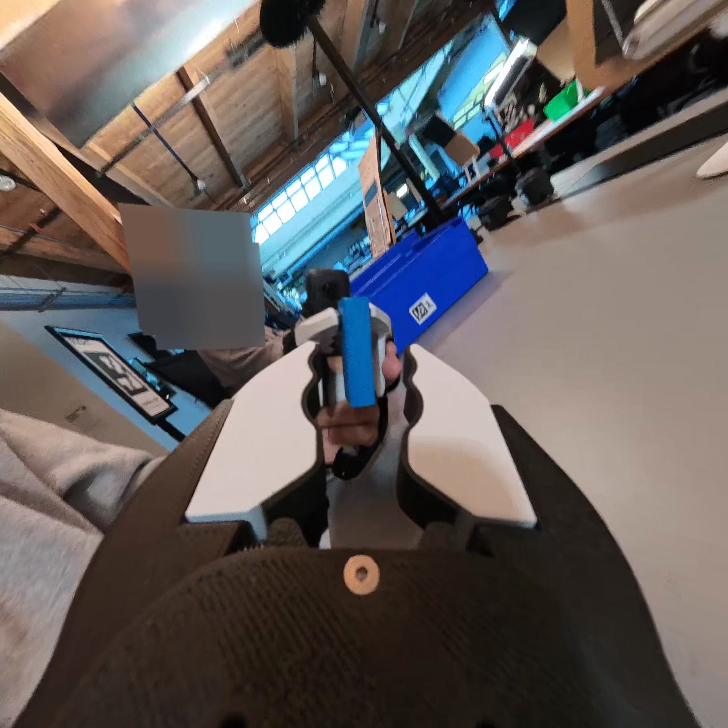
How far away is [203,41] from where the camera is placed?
176.6cm

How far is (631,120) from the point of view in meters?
1.56

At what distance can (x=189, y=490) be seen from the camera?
2.64 inches

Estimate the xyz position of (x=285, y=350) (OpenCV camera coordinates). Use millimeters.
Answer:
(-63, -11, 247)

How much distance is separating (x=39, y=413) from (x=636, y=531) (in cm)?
466.4

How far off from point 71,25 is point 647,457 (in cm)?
294.6

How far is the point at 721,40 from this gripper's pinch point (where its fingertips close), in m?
1.99

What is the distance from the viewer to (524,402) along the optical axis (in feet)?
0.74

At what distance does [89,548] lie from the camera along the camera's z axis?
9.45 inches

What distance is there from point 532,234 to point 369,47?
6.64 meters

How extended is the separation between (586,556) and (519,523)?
0.01 m

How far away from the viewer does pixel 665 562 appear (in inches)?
4.50

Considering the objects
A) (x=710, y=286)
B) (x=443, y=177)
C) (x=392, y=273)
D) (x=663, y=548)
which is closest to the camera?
(x=663, y=548)

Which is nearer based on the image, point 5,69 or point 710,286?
point 710,286

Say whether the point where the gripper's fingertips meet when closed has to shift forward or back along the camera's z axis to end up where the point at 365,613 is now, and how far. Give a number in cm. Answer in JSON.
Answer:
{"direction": "back", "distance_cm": 10.0}

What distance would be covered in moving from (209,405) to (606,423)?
1213 mm

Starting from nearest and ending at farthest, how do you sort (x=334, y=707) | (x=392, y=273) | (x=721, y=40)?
(x=334, y=707) < (x=392, y=273) < (x=721, y=40)

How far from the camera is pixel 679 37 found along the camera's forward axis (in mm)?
239

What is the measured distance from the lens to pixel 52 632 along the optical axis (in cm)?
19.6

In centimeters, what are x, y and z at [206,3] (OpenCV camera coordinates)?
(-90.5, -206.4, 175.1)

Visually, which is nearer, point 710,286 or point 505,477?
point 505,477

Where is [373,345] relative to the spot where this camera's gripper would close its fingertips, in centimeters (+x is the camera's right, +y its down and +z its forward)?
(0.7, -0.5, 6.3)

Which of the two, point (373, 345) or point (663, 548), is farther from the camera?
point (373, 345)

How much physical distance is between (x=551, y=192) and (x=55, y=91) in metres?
2.62

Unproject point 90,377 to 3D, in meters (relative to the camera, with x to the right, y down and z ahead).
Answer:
(-3.149, 0.151, 3.516)

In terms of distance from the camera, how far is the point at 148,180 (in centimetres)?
400.1

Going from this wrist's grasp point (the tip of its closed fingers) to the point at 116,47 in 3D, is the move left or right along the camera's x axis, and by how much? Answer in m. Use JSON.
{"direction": "left", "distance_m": 1.381}
